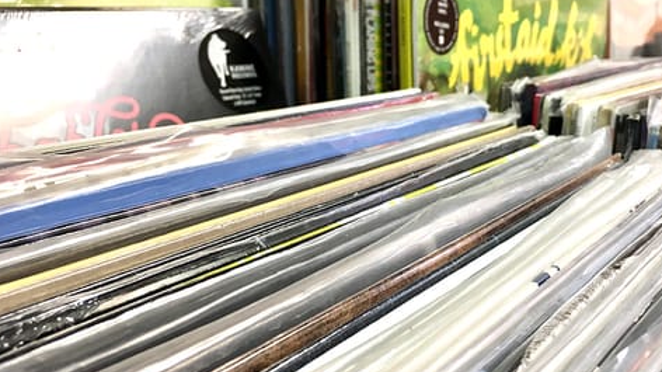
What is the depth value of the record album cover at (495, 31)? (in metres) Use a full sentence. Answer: The record album cover at (495, 31) lies at roughly 1.25 m from the camera.
